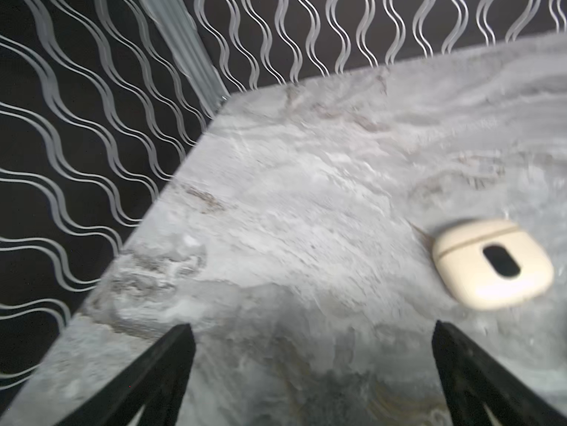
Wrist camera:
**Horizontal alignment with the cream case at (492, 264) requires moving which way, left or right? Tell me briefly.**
Easy: right.

